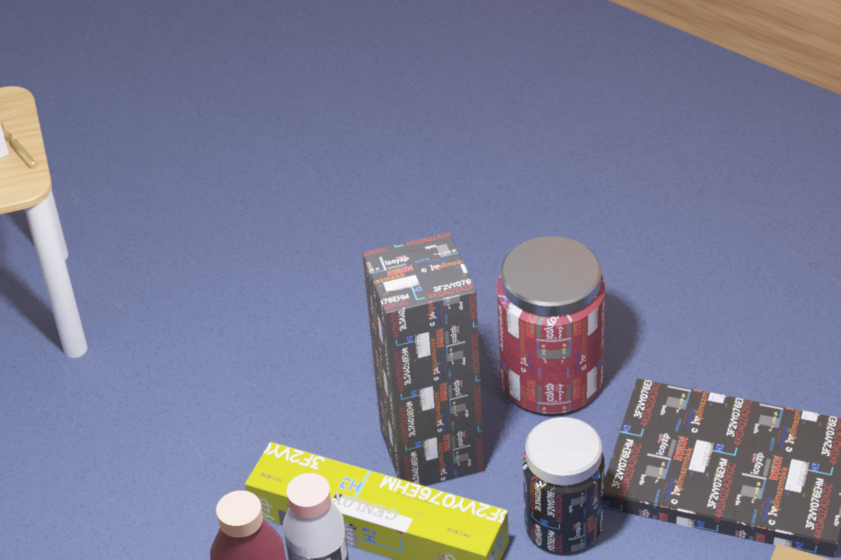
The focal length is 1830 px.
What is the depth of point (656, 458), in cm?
143.2
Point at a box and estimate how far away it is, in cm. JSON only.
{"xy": [385, 509], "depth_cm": 138.2}
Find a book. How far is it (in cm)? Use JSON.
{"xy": [729, 467], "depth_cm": 142.1}
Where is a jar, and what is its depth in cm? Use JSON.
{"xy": [551, 325], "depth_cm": 141.6}
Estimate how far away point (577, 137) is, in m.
1.743
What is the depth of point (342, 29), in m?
1.887
